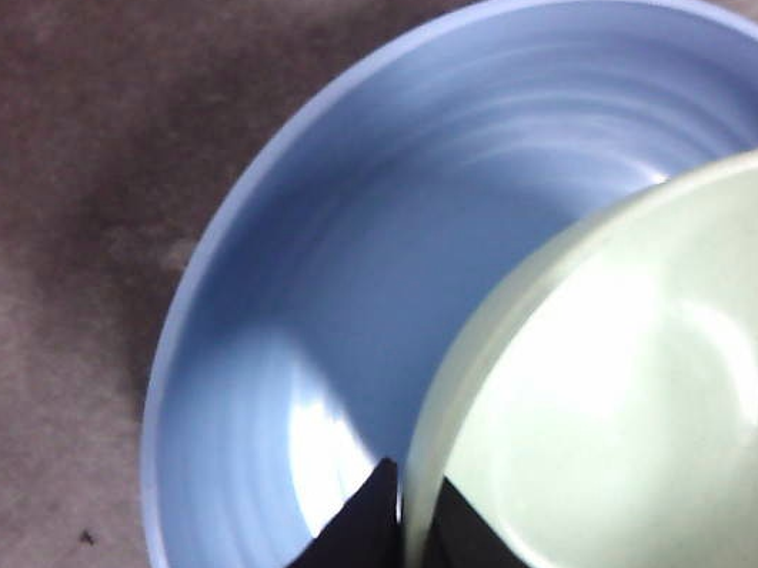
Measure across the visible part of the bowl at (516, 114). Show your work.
Actual size ≈ 15.7 cm
Edges: (142, 456), (722, 10)
Apparent size = √((722 - 142)² + (456 - 10)²) = 732 px
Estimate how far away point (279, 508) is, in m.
0.159
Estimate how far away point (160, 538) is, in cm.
13.5
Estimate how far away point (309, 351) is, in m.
0.154
